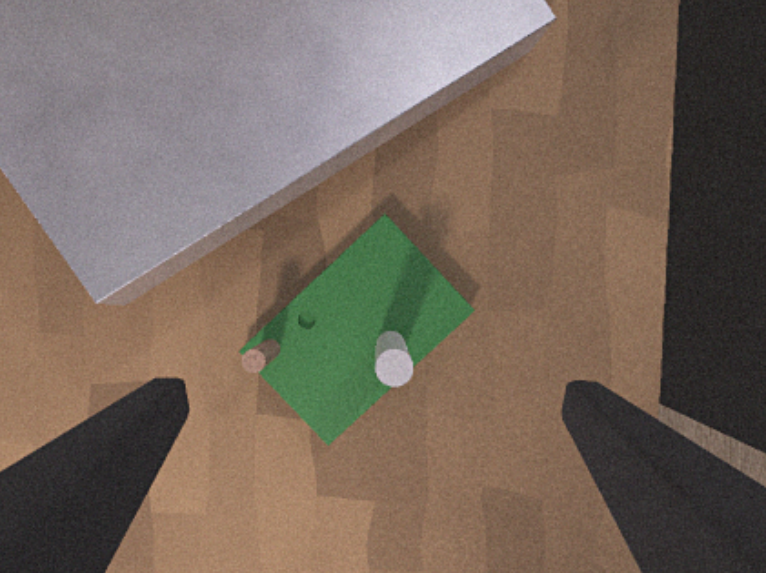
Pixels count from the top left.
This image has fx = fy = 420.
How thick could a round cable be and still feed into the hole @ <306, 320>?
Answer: About 0.9 cm.
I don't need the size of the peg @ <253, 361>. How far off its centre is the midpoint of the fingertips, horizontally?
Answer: About 5.8 cm.
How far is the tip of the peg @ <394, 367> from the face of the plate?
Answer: About 5.3 cm.
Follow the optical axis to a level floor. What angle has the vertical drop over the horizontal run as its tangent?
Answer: About 88 degrees.
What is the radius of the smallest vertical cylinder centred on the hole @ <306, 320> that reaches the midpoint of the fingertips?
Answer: About 3.8 cm.
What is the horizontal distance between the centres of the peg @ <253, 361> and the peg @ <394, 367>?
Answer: About 6.4 cm.
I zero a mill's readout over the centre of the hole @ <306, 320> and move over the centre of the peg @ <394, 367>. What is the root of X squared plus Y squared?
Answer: About 4.7 cm.
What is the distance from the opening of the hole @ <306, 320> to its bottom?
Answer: About 0.4 cm.
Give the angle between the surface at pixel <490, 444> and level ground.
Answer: About 0 degrees.
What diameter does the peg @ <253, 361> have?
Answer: About 1.1 cm.
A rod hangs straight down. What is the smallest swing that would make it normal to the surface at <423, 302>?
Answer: About 0 degrees.
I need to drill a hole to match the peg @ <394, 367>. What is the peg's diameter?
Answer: About 1.6 cm.
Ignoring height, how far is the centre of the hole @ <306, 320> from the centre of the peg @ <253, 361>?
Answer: About 2.5 cm.
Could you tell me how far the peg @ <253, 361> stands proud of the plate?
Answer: About 3.0 cm.
